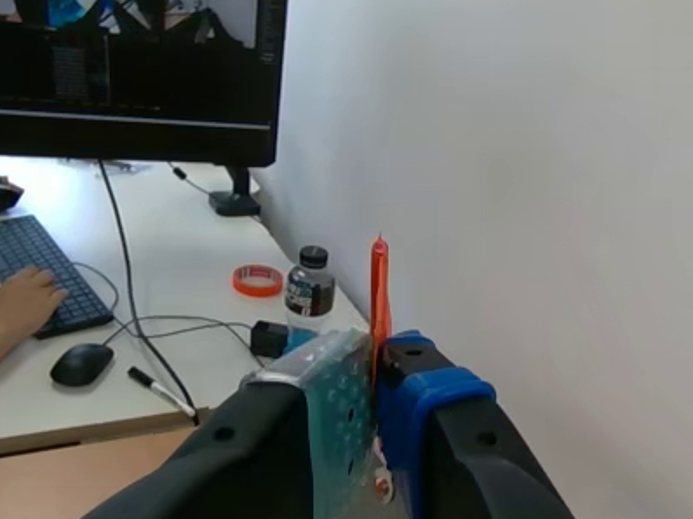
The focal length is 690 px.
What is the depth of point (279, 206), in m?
1.610
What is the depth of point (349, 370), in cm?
11.8
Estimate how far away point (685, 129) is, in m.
0.661
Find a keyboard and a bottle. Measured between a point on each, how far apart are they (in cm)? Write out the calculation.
Keyboard: pixel (11, 242), depth: about 121.1 cm
Bottle: pixel (310, 289), depth: about 95.7 cm
Gap across the image: about 59.9 cm
Depth gap = 121.1 - 95.7 = 25.4 cm
Straight-line distance = sqrt(gap across the image^2 + depth gap^2) = sqrt(59.9^2 + 25.4^2) = 65.1 cm
